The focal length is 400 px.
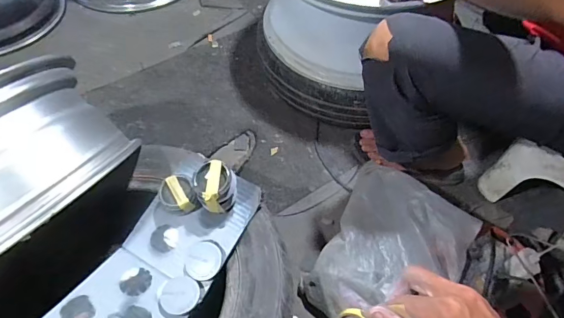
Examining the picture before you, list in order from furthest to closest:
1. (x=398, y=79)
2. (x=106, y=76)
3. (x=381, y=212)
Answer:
(x=106, y=76), (x=381, y=212), (x=398, y=79)

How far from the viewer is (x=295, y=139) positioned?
99.0cm

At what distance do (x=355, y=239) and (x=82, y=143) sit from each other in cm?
48.8

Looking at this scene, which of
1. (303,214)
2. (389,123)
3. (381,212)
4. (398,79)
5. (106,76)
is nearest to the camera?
(398,79)

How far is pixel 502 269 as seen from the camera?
27.20 inches

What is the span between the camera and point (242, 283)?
616 millimetres

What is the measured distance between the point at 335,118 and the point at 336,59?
14.9 cm

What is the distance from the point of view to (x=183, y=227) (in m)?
0.663

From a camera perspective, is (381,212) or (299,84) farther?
(299,84)

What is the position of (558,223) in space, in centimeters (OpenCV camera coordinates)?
(53.1, 12.5, 77.4)

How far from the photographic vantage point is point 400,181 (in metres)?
0.761

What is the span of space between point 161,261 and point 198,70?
24.70 inches

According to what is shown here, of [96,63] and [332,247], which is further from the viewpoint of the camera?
[96,63]

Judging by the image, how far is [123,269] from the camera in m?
0.645

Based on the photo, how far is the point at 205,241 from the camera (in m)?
0.644

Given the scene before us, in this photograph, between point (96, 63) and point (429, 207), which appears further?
point (96, 63)

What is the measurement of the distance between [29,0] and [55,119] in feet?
2.886

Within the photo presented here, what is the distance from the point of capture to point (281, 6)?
92.5cm

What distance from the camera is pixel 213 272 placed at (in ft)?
2.047

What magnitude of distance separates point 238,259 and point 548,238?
61.9 centimetres

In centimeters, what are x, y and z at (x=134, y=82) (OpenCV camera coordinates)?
(-40.1, -20.7, 109.6)

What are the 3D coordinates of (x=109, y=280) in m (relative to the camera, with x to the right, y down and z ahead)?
(-0.270, 0.190, 0.630)

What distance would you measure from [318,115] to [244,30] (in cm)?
42.6
